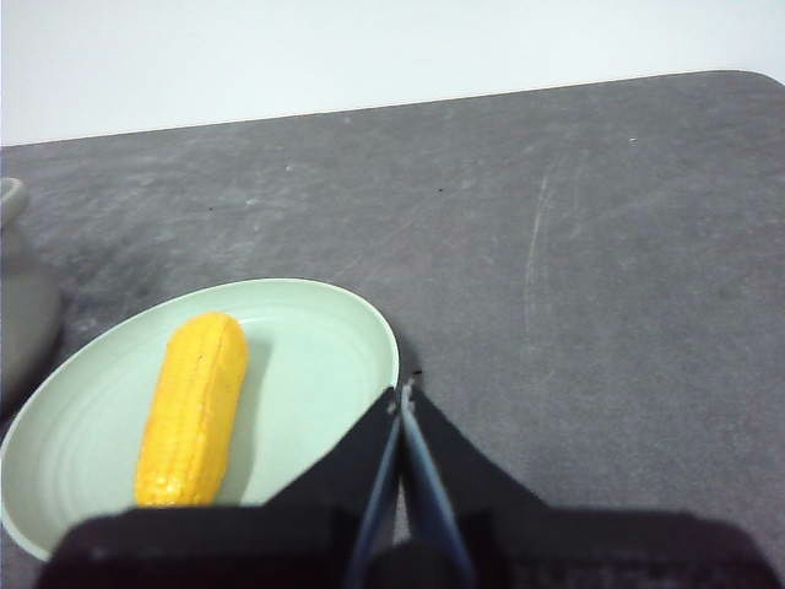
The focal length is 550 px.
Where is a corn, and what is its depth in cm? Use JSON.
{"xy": [184, 457], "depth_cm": 23.7}
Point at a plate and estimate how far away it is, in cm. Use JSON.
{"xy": [323, 346], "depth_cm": 33.3}
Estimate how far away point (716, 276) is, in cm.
34.9
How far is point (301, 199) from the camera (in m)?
0.53
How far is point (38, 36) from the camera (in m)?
0.74
